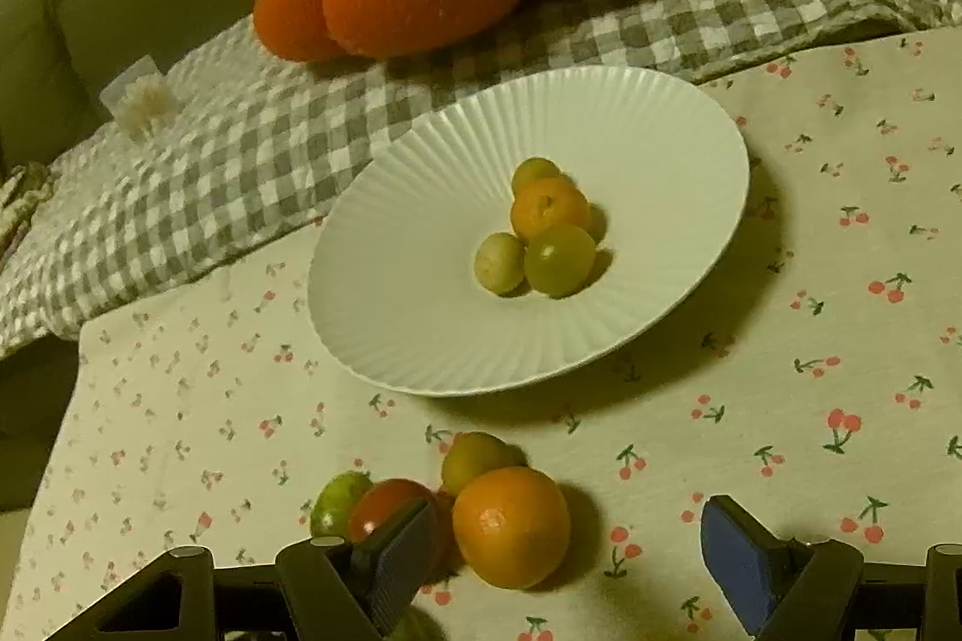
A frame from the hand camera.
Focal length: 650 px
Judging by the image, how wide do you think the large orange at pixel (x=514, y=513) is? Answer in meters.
~0.040m
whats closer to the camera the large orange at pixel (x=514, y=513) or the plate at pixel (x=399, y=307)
the large orange
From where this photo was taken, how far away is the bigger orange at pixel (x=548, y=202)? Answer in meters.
~0.286m
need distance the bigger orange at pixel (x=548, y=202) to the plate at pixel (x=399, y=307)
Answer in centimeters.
~8.5cm
